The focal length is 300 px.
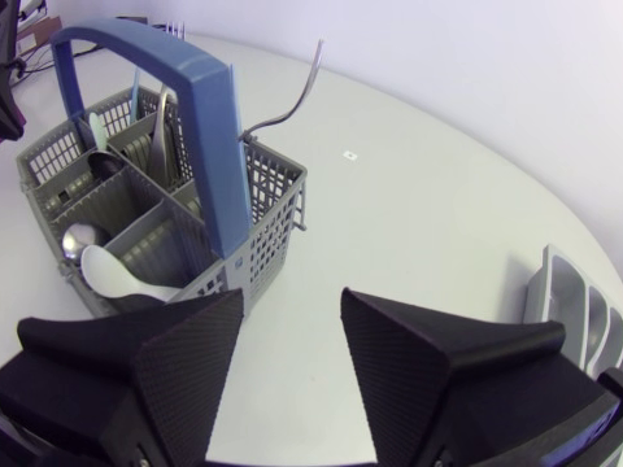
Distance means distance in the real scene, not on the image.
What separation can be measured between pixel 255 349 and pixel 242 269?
0.096m

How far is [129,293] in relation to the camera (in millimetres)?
148

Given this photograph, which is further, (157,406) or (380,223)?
(380,223)

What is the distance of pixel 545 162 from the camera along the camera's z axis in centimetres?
46.1

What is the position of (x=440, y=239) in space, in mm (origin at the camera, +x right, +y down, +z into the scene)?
(156, 8, 334)

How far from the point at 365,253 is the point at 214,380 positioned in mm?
233

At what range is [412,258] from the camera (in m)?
0.310

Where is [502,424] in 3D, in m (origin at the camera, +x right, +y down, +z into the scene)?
(0.034, 0.034, 0.036)

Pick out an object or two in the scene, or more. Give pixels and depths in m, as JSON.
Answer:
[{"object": "white spoon", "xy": [116, 271], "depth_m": 0.141}]

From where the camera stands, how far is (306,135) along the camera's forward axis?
1.363 ft

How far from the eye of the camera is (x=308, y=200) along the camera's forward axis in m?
0.337

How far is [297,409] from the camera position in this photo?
0.202 meters

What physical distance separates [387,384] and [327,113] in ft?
1.496

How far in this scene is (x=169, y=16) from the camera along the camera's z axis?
0.689 meters

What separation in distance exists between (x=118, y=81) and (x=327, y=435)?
703 mm

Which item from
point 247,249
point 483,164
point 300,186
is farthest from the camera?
point 483,164

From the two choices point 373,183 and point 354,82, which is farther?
point 354,82

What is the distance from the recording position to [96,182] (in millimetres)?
193
